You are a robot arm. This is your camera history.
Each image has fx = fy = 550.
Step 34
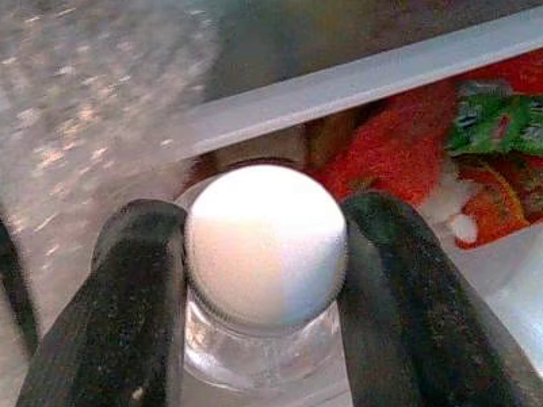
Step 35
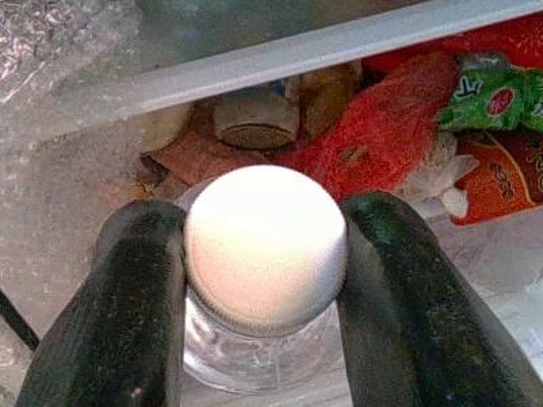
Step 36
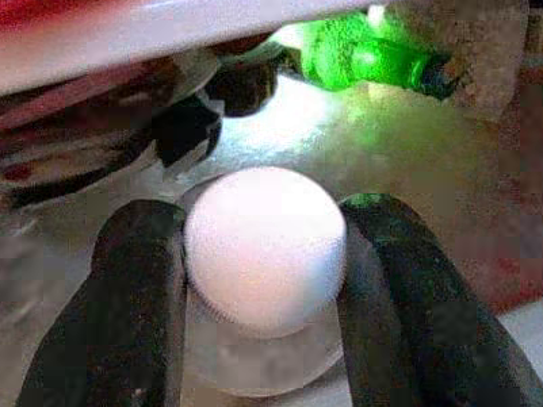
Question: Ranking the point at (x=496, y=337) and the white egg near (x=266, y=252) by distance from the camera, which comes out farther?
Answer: the white egg near (x=266, y=252)

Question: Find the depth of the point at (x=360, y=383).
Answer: 0.085m

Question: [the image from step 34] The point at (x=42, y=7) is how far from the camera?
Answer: 0.163m

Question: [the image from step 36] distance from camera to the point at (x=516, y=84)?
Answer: 0.369m

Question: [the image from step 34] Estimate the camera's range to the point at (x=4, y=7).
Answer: 0.153m

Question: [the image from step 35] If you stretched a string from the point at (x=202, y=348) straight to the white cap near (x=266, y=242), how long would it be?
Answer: 0.032m

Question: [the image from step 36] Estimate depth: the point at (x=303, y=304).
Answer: 0.090m

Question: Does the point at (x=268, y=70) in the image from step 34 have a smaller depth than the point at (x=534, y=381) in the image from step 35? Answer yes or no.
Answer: no

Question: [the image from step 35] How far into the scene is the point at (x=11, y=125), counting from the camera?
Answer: 0.246m

